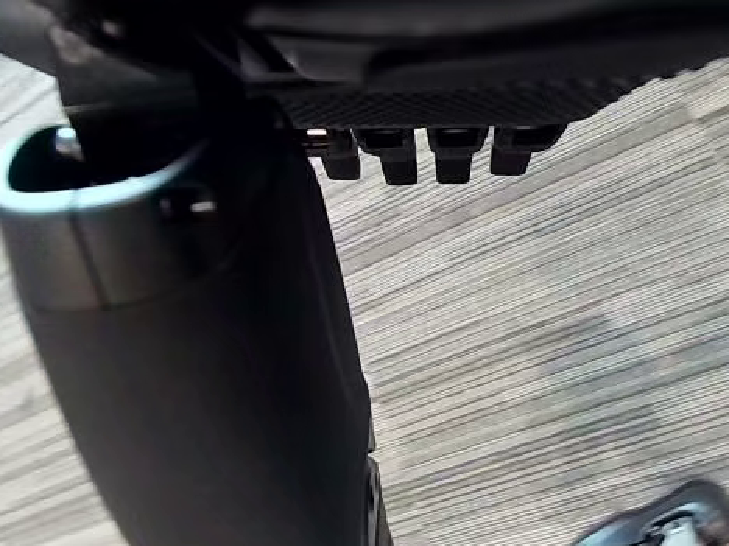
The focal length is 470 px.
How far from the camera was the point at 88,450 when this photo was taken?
5.3 centimetres

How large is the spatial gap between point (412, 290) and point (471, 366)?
127 millimetres

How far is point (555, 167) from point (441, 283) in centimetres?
21.3

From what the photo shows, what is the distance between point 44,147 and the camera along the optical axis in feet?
0.156

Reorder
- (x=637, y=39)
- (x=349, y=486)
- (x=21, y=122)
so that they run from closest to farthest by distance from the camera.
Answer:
(x=637, y=39), (x=349, y=486), (x=21, y=122)

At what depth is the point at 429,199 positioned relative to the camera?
64.5 centimetres

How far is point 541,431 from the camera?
577 millimetres

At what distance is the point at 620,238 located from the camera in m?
0.553

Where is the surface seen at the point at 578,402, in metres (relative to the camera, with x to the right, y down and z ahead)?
(0.260, 0.156, 0.562)

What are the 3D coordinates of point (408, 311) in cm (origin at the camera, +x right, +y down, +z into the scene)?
(6.2, 5.3, 64.8)

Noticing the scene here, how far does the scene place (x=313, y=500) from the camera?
61 millimetres

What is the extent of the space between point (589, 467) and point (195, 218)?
2.066 ft

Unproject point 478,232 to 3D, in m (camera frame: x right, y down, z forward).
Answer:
(0.154, -0.054, 0.617)

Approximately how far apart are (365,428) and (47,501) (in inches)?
40.02

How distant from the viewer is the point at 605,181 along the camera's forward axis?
562 millimetres

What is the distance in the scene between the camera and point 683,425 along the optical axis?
0.520 metres

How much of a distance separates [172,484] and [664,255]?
614 millimetres

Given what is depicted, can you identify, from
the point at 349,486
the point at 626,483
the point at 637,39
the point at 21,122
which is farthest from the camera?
the point at 21,122

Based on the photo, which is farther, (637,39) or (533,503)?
(533,503)

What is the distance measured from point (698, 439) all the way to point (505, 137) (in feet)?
1.850

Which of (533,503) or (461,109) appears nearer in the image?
(461,109)

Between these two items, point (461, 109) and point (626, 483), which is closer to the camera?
point (461, 109)

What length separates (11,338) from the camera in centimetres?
92.3
